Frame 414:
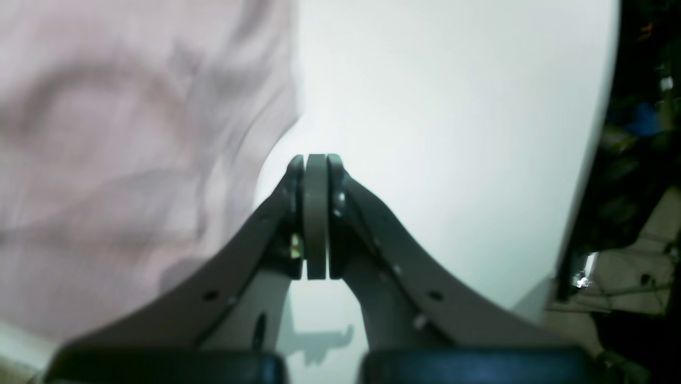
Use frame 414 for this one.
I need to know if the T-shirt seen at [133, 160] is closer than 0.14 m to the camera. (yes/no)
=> no
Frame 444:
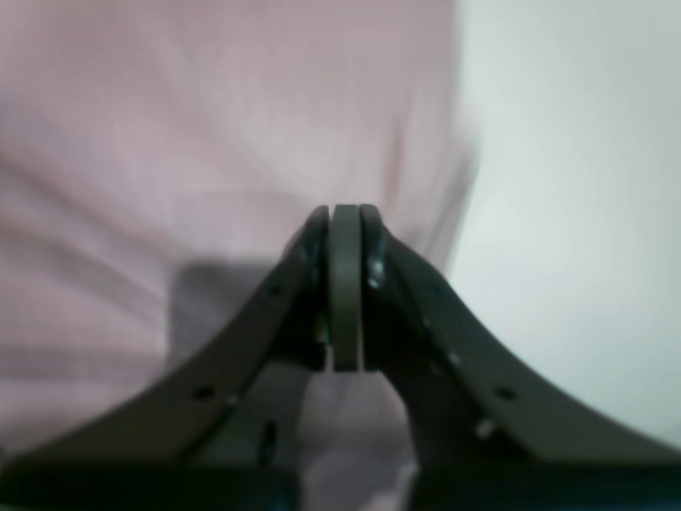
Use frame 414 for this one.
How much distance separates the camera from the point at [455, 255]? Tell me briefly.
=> Somewhere near 0.268 m.
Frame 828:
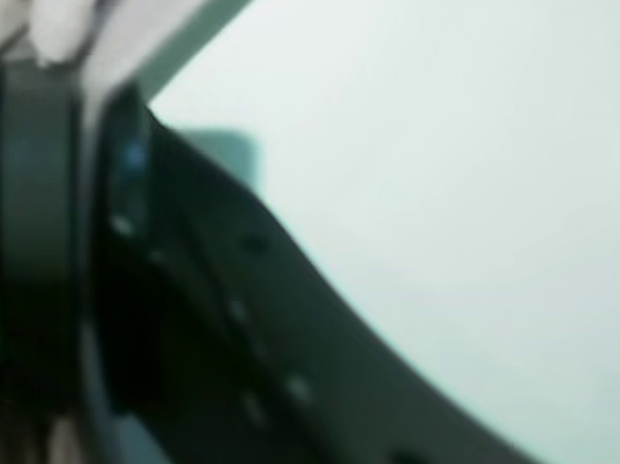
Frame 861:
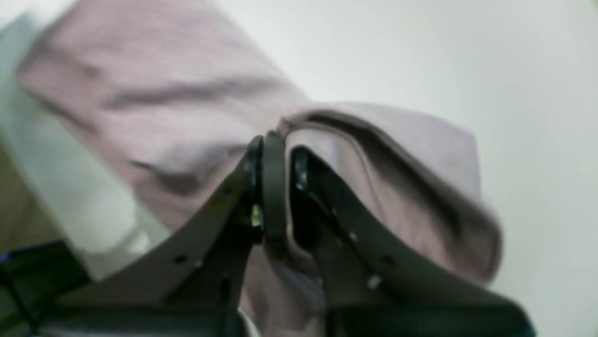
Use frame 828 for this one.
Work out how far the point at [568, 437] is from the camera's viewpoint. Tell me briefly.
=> 0.156 m or so.
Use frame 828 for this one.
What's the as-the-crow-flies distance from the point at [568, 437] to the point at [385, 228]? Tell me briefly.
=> It comes to 0.046 m.
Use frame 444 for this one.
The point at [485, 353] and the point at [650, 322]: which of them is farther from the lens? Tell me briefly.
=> The point at [650, 322].
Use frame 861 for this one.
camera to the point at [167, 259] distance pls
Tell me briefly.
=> I'd say 0.057 m.
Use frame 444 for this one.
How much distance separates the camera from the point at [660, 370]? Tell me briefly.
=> Depth: 0.173 m.
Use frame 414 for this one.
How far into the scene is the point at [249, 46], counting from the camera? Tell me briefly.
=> 0.210 m from the camera.
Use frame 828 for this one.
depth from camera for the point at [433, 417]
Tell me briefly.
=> Close to 0.067 m.
